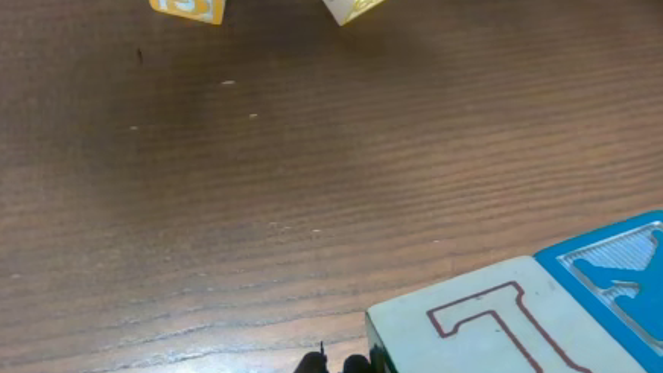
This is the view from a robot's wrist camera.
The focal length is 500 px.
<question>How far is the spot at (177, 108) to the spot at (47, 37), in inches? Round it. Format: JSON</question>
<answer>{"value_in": 2}</answer>
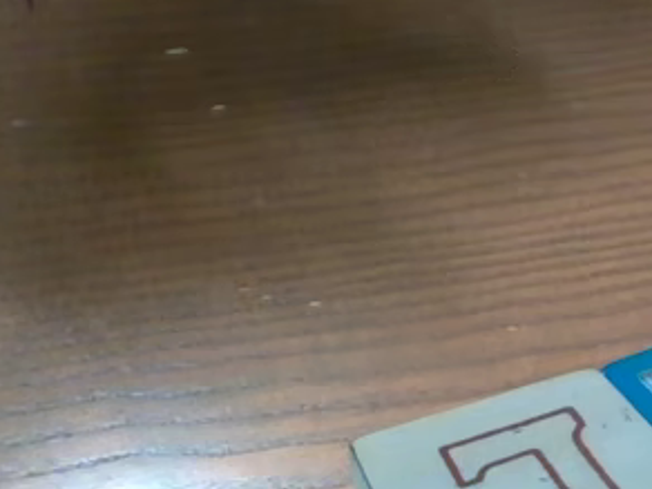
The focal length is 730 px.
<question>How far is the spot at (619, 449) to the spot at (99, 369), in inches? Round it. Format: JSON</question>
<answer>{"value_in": 6}</answer>
